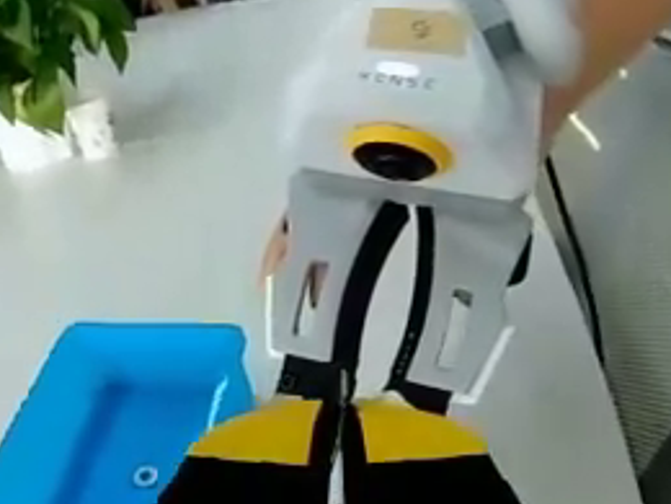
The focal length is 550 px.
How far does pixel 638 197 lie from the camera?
1.085 ft

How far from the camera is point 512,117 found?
13.4cm

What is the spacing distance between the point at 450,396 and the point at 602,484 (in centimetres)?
14.2

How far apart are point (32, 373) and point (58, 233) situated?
208 mm

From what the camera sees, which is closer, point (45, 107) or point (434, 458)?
point (434, 458)

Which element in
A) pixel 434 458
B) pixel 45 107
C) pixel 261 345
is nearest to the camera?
pixel 434 458

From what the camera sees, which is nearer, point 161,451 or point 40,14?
point 161,451

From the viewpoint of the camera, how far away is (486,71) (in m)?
0.123

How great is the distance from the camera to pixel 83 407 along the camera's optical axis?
308 millimetres

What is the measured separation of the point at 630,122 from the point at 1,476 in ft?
1.488

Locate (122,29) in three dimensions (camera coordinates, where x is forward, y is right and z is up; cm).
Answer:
(63.4, -28.3, 28.3)

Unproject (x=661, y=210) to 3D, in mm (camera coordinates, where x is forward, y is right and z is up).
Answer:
(309, 212, 19)

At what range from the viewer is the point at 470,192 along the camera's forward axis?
0.510 ft

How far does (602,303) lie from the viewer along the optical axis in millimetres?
337

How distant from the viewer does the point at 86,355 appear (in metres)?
0.317

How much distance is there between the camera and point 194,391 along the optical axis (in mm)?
325

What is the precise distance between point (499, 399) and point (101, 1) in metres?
0.595

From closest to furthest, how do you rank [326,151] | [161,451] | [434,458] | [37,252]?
[434,458], [326,151], [161,451], [37,252]

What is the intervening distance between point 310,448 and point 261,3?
5.478 feet

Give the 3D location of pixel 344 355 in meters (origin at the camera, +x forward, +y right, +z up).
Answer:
(0.177, 0.003, -0.034)

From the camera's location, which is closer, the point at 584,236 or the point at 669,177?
the point at 669,177

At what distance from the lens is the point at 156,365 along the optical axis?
0.318 m

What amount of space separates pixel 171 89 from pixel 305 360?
83.0 centimetres
